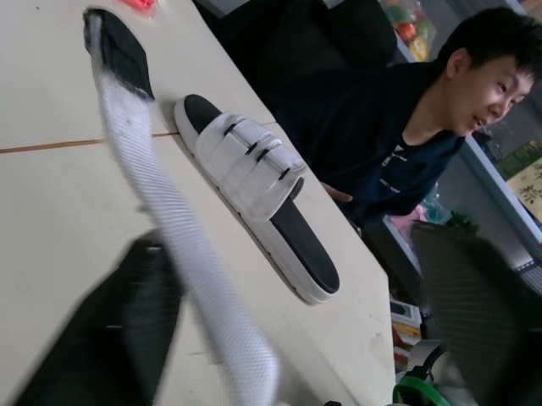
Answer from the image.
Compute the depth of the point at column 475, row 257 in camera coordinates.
about 7.3 centimeters
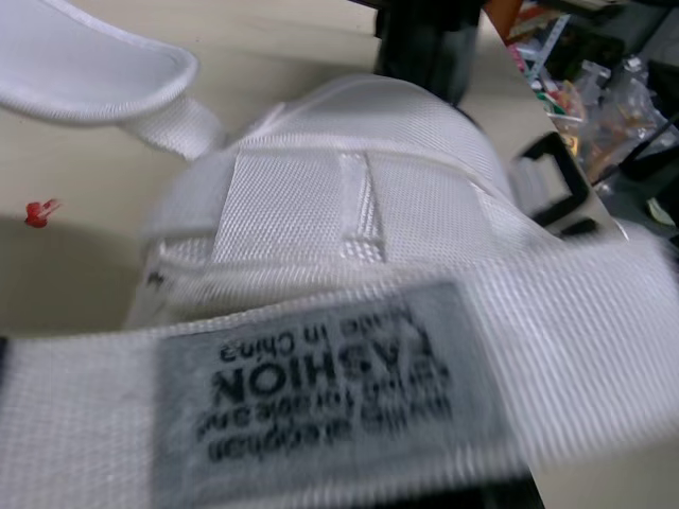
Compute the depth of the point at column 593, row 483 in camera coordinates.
about 11.4 centimeters
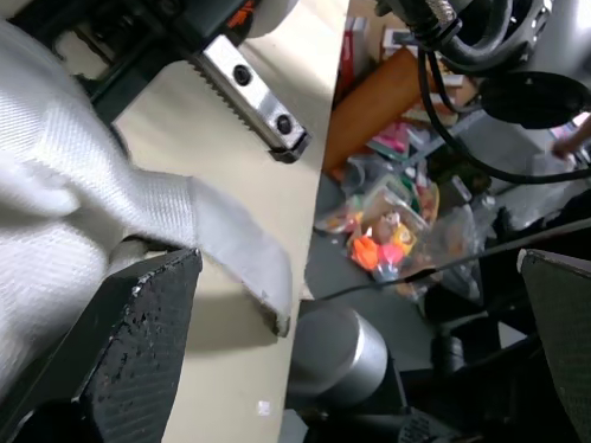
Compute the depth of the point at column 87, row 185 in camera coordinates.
about 9.3 centimeters
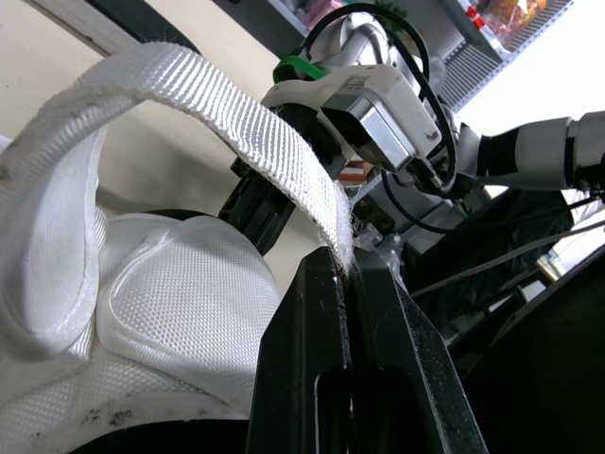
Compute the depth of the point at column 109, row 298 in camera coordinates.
about 9.1 centimeters
